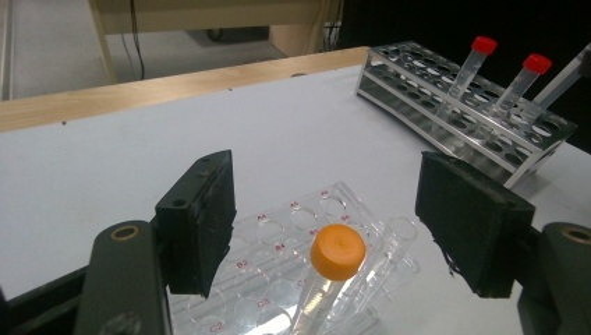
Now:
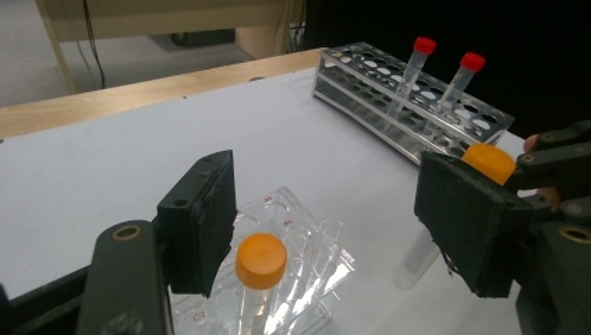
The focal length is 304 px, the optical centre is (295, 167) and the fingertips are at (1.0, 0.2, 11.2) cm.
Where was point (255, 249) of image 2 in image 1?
[334, 238]
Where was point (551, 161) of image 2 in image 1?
out of view
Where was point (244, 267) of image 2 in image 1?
[324, 256]
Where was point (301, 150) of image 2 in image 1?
[345, 147]
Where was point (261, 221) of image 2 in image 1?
[318, 214]
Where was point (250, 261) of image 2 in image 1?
[329, 251]
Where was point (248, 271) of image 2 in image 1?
[328, 260]
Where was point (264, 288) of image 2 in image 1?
[341, 279]
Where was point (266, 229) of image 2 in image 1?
[330, 222]
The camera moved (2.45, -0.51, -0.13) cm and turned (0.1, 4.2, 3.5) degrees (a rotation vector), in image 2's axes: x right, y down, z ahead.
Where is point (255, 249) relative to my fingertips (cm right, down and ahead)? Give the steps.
Match in image 1: (334, 238)
Lens distortion: small
Corrected for the turn = (334, 238) rotated by (-0.1, -4.2, -3.5) degrees = (316, 236)
Parallax in x = 316 - 255 = 61 px
Pixels from centre = 316 - 295 = 21 px
Depth = (focal length * move right - pixels from centre * move ahead) / parallax = (304 * 2.45 - 21 * (-0.13)) / 61 = (744.8 - (-2.73)) / 61 = 747.53 / 61 = 12.3 cm
Right of the camera = (x - centre x) * depth / focal length = (255 - 295) * 12.3 / 304 = -1.6 cm
Down from the camera = (y - centre y) * depth / focal length = (249 - 167) * 12.3 / 304 = 3.3 cm
Offset = (right, down, depth) - fingertips = (-1.6, 3.3, 12.3) - (1.0, 0.2, 11.2) = (-2.6, 3.1, 1.1) cm
Would the fingertips close on that exact spot? no
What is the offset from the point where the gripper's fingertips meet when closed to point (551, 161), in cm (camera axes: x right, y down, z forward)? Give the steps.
Match in image 1: out of view, so can't triangulate
Depth by eye ≈ 15.9 cm
Right of the camera ≈ 13.6 cm
Down from the camera ≈ -0.4 cm
Offset = (right, down, depth) - fingertips = (13.6, -0.4, 15.9) - (1.0, 0.2, 11.2) = (12.6, -0.6, 4.7) cm
Would the fingertips close on that exact spot? no
